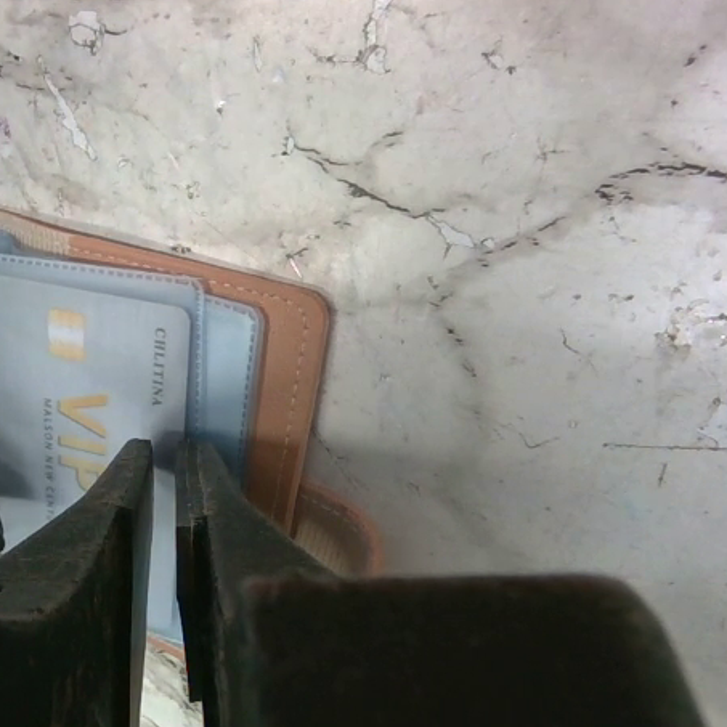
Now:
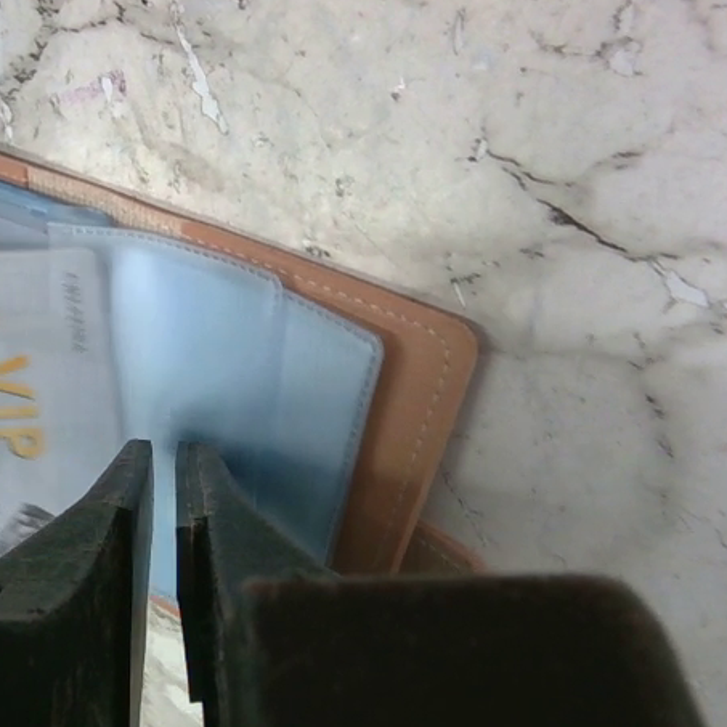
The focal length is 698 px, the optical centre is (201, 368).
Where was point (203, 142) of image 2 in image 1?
[77, 169]
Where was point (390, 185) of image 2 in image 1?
[228, 184]
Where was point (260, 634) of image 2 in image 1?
on the gripper
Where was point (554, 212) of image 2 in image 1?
[351, 188]
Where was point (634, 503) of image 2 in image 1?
[457, 423]
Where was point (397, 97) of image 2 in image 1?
[221, 111]
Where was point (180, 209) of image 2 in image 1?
[67, 224]
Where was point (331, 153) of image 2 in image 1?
[179, 164]
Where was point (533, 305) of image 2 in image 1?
[351, 267]
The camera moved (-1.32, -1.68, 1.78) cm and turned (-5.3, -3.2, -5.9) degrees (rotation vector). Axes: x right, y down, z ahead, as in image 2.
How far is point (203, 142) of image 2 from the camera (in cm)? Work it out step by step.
Same point in image 1: (77, 169)
Lens distortion: small
With the camera's turn undone = (77, 169) rotated by (5.3, 3.2, 5.9) degrees = (138, 89)
Parallax in x = 138 - 203 = -65 px
Pixels from centre = 138 - 201 = -63 px
Depth = (focal length * move right - pixels from centre * move ahead) / parallax = (698 * (-1.32) - (-63) * 1.78) / (-65) = (-921.36 - (-112.14)) / (-65) = -809.22 / (-65) = 12.4 cm
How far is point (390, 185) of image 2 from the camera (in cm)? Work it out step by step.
Same point in image 1: (228, 184)
Lens distortion: small
With the camera's turn undone = (228, 184) rotated by (5.3, 3.2, 5.9) degrees = (291, 118)
Parallax in x = 291 - 390 = -99 px
Pixels from centre = 291 - 201 = 90 px
Depth = (focal length * move right - pixels from centre * move ahead) / parallax = (698 * (-1.32) - 90 * 1.78) / (-99) = (-921.36 - 160.2) / (-99) = -1081.56 / (-99) = 10.9 cm
